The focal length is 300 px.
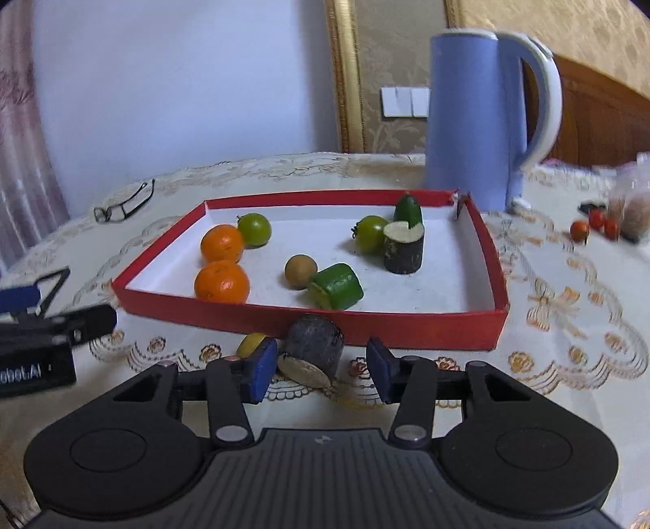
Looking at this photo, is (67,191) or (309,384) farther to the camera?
(67,191)

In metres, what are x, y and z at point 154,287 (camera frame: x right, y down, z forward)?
(-0.170, 0.016, 0.276)

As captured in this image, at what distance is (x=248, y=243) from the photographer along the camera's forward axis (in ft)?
0.98

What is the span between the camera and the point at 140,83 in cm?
77.2

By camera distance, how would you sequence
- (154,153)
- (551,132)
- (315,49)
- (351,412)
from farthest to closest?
(154,153) > (315,49) > (551,132) > (351,412)

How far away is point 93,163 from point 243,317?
47.95 inches

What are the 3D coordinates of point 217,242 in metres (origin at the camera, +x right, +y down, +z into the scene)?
(-0.096, -0.027, 0.268)

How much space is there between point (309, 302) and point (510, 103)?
31.5 cm

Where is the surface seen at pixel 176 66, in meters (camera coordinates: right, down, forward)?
(-0.482, -0.680, 0.755)

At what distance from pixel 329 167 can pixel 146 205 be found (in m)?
0.36

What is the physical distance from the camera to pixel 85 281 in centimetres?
30.4

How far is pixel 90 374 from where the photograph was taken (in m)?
0.18

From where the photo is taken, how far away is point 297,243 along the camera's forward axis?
1.009 ft

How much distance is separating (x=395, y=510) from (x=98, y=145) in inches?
52.19

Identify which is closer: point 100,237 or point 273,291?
point 273,291

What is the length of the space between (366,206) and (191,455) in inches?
12.23

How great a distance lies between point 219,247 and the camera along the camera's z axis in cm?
26.8

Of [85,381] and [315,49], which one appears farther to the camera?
[315,49]

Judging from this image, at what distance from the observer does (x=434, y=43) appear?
28.3 cm

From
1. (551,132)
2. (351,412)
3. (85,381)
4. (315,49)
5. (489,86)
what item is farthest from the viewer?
(315,49)

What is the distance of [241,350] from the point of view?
17.7 centimetres

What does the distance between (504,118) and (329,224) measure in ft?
0.81

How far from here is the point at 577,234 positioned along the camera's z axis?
25.5cm
